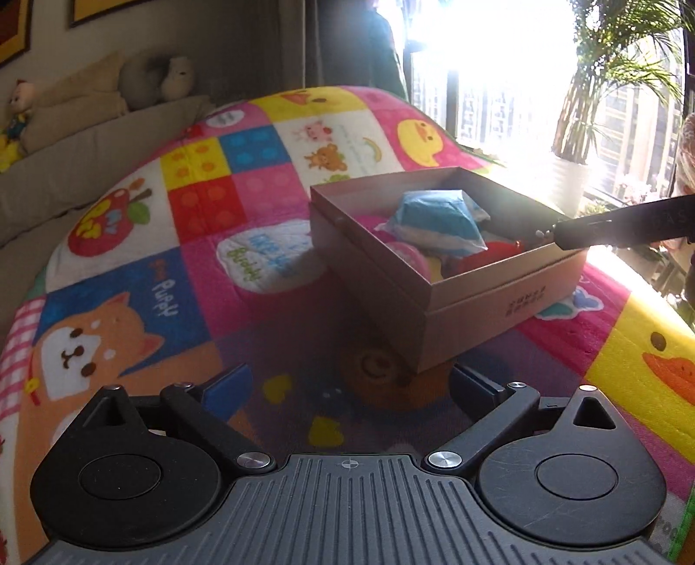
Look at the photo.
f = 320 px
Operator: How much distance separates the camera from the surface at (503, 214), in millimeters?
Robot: I'd estimate 326 millimeters.
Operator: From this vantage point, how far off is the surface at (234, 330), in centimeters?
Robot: Around 24.0 centimeters.
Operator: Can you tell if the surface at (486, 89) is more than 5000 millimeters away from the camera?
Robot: nope
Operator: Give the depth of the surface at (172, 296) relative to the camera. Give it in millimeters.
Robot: Its depth is about 278 millimeters.
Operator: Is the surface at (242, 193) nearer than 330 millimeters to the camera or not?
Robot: nope
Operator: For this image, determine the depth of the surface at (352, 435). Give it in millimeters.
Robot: Around 167 millimeters.
